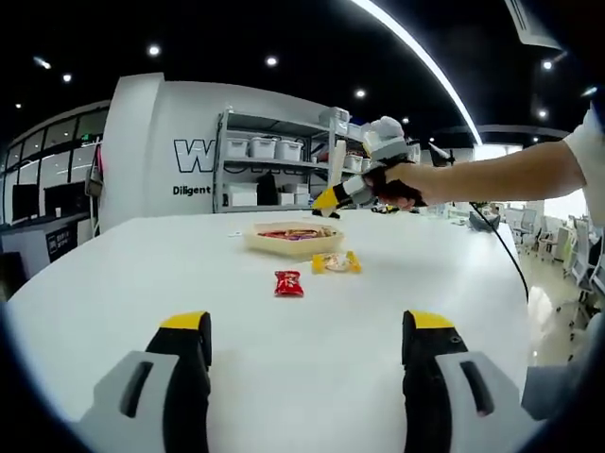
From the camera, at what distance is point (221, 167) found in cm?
194.0

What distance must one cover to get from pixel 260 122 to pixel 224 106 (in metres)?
0.72

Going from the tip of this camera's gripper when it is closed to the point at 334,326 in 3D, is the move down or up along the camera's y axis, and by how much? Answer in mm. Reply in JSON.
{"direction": "down", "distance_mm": 39}

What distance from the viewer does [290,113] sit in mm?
2939

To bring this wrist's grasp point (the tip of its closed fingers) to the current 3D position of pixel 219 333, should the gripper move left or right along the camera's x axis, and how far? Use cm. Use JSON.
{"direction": "left", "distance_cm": 6.9}

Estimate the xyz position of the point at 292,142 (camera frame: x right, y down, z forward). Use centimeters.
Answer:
(-17.0, -101.1, 231.1)

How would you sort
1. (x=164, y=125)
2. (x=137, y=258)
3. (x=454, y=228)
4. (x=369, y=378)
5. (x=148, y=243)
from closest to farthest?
(x=369, y=378) → (x=137, y=258) → (x=148, y=243) → (x=454, y=228) → (x=164, y=125)

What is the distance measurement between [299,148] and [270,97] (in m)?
1.21

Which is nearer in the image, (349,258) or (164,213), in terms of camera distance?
(349,258)

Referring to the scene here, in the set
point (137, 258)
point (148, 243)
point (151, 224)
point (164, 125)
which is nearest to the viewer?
point (137, 258)

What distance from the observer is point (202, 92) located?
6.894 ft

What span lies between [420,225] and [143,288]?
91.9 centimetres

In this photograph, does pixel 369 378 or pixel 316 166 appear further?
pixel 316 166

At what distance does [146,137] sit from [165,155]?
39.1 centimetres

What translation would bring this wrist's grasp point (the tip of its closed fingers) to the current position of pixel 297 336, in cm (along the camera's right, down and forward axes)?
(-0.5, 4.0, 1.9)

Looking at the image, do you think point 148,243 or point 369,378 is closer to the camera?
point 369,378

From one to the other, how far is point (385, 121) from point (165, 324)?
355mm

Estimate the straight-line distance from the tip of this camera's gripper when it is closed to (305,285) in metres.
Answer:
0.12

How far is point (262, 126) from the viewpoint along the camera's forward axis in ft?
8.10

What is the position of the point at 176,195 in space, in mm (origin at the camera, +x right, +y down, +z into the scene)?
(-1697, -380, 2183)

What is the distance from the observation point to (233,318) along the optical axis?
16.0 cm

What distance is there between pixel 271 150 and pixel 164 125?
5.178 feet

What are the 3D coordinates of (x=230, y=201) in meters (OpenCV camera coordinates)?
(-0.872, -0.268, 2.156)

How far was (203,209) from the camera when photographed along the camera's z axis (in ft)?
7.97

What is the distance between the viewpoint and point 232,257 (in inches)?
12.94

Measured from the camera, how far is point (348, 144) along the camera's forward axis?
3.22 m

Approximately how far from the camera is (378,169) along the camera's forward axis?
0.921ft
